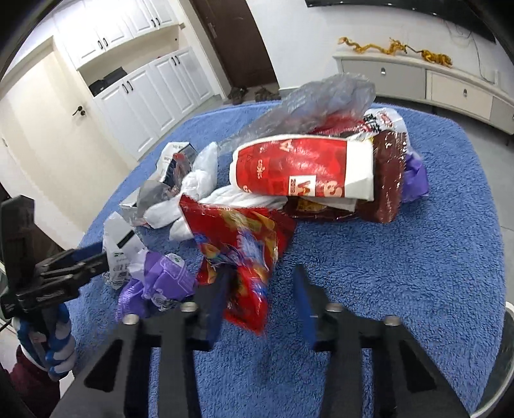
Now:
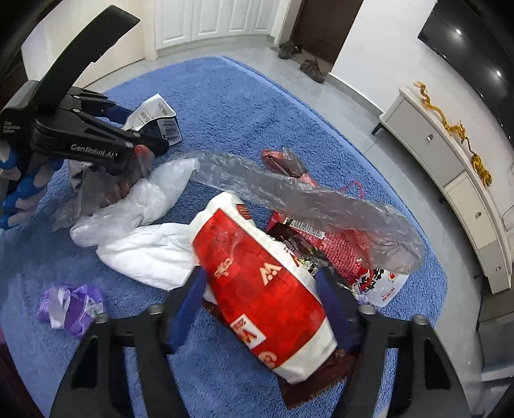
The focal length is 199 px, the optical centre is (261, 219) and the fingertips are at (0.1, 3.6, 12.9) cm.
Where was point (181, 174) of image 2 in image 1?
[211, 152]
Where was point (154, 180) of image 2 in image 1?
[195, 168]
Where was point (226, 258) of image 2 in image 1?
[258, 161]
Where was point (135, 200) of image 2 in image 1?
[187, 186]
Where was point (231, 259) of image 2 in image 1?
[261, 159]
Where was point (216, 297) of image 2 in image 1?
[268, 190]
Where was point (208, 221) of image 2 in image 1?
[237, 160]
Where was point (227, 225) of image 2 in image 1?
[248, 150]
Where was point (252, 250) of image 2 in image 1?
[269, 146]
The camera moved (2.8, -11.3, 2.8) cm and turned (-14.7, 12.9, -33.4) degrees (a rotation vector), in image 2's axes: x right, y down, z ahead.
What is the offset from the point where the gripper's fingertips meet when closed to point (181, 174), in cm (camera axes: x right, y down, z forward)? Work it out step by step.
Match in image 1: (211, 152)
Lens distortion: small
Corrected for the turn = (211, 152) rotated by (14.7, -12.9, 33.4) degrees = (225, 48)
Parallax in y = 48 - 174 = -126 px
Pixels from centre = 48 - 219 = -171 px
Depth = (focal length * move down - pixels from centre * move ahead) / parallax = (199 * (-11.3) - (-171) * 2.8) / (-126) = (-2248.7 - (-478.8)) / (-126) = -1769.9 / (-126) = 14.0 cm
Right of the camera ~ -6.1 cm
Down from the camera ~ -3.4 cm
Offset = (right, down, depth) - fingertips = (-6.1, -3.4, 14.0) - (0.1, 3.6, 12.9) = (-6.2, -7.0, 1.1) cm
If I closed now, would that point be between the fingertips? no
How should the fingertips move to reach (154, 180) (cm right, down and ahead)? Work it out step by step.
Match in image 1: (195, 168)
Lens distortion: large, but it has little effect on this depth
Corrected for the turn = (195, 168) rotated by (14.7, -12.9, 33.4) degrees = (197, 52)
Parallax in y = 52 - 180 = -128 px
Pixels from centre = 52 - 219 = -167 px
Depth = (focal length * move down - pixels from centre * move ahead) / parallax = (199 * (-11.3) - (-167) * 2.8) / (-128) = (-2248.7 - (-467.6)) / (-128) = -1781.1 / (-128) = 13.9 cm
Right of the camera ~ -8.5 cm
Down from the camera ~ -3.0 cm
Offset = (right, down, depth) - fingertips = (-8.5, -3.0, 13.9) - (0.1, 3.6, 12.9) = (-8.6, -6.6, 1.0) cm
If I closed now, would that point be between the fingertips? no
